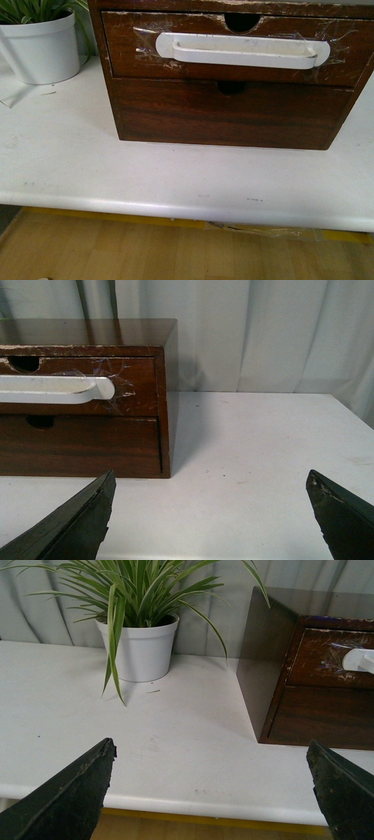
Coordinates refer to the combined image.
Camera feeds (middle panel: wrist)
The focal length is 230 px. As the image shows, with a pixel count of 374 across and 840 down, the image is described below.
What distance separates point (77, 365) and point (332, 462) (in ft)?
1.449

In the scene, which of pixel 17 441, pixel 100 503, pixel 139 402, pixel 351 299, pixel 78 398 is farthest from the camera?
pixel 351 299

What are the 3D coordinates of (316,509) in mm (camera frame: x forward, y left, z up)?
(94, -52, -35)

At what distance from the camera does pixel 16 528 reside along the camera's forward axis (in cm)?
30.3

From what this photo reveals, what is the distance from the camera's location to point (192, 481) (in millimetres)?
374

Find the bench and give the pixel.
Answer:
(257, 437)

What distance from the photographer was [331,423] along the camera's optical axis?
0.531 m

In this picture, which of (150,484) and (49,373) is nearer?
(49,373)

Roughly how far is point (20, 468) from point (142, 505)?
0.212 metres

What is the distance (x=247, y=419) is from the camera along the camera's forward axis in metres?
0.545

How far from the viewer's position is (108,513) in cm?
9.3

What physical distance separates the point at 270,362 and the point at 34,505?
1.954 ft

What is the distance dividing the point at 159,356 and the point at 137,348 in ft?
0.087

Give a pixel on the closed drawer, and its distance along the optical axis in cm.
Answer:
(138, 373), 28.1 cm

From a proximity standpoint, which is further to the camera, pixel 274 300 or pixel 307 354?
pixel 307 354

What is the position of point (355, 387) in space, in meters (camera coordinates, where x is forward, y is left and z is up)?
(0.636, -0.465, 0.097)

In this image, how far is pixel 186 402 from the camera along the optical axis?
24.35 inches

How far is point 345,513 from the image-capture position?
78 mm

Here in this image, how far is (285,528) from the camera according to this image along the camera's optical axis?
11.92 inches
